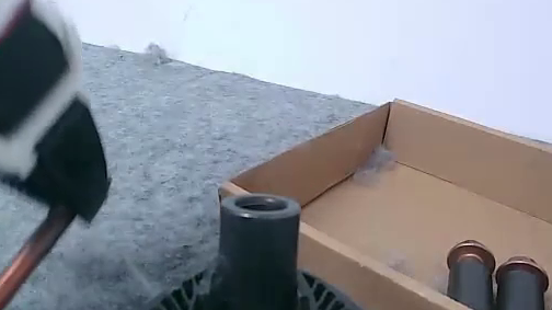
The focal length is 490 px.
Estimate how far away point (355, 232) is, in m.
0.261
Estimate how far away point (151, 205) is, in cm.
27.3
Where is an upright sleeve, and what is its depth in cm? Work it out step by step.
Position in the image: (256, 261)
Edges: (212, 276), (295, 278)
Size in the image = √((295 − 212)² + (278 − 276)²) = 83 px
Physical size ≈ 1.9 cm
Depth = focal length × physical size / size in the image = 490 × 1.9 / 83 = 11.2 cm
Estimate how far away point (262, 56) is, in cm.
49.5
